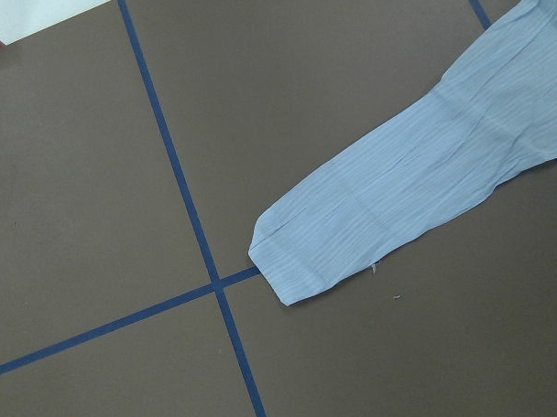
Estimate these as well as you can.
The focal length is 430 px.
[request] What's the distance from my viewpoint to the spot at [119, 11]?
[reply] 55.8 cm from the camera.
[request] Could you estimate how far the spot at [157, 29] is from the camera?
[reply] It's roughly 54.7 cm from the lens.
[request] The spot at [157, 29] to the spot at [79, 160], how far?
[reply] Just about 19.4 cm.
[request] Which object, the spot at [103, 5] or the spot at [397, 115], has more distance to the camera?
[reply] The spot at [103, 5] is the more distant one.
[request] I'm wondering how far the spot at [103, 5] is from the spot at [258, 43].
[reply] About 22.0 cm, straight-line.
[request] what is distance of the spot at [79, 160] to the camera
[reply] 52.4 cm.
